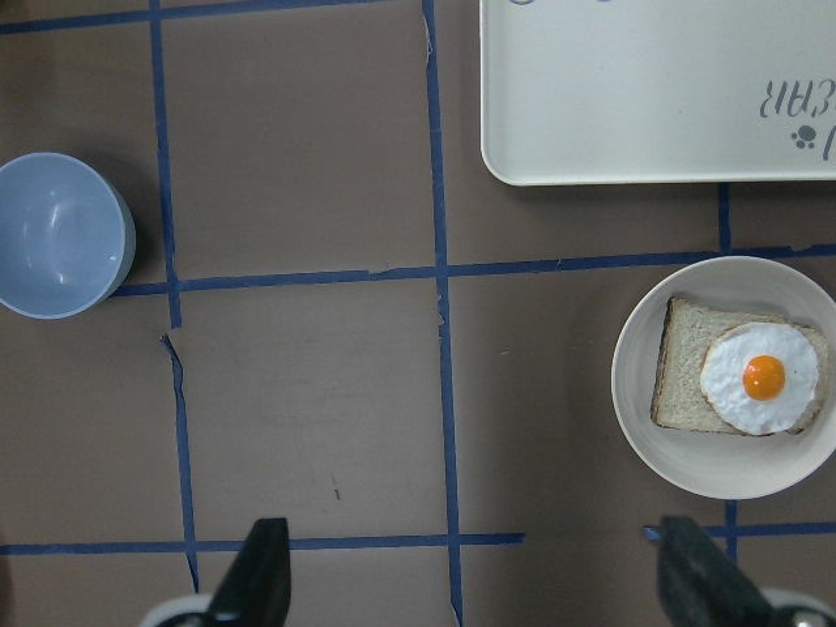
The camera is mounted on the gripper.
Compute the distance along the gripper's forward axis from the finger tips to the plate at pixel (x=709, y=464). Report lengths in inches. Round it. Format: JSON
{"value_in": 14}

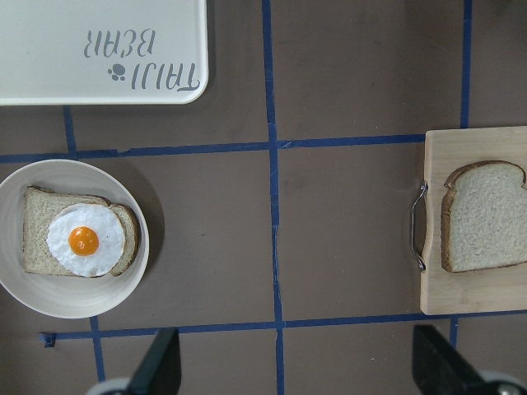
Compute the distance along the gripper's forward axis from the finger tips to the plate at pixel (x=62, y=296). Report lengths in inches. Round it. Format: JSON
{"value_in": 13}

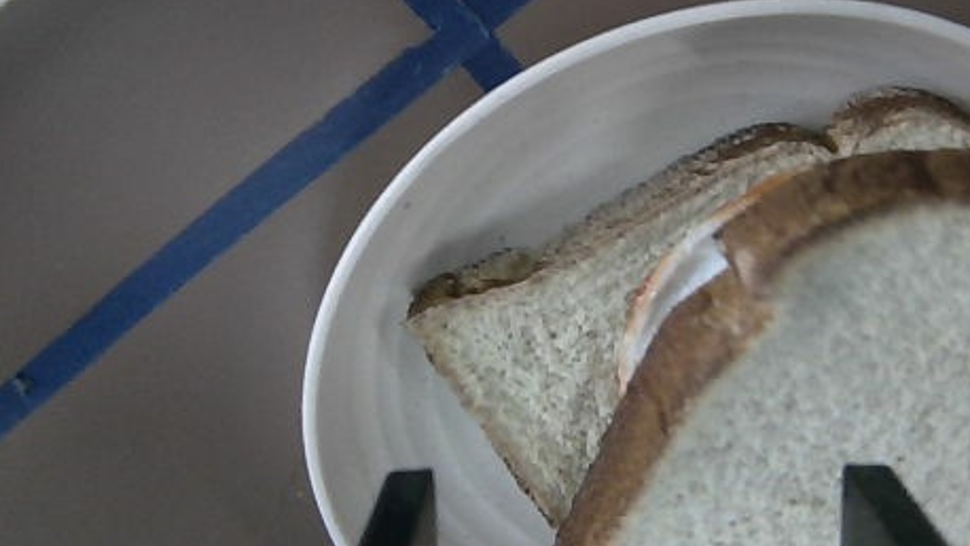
Compute the distance along the gripper's forward axis from the finger tips to the plate at pixel (x=640, y=94). Report lengths in inches. Round it. Format: JSON
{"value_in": 2}

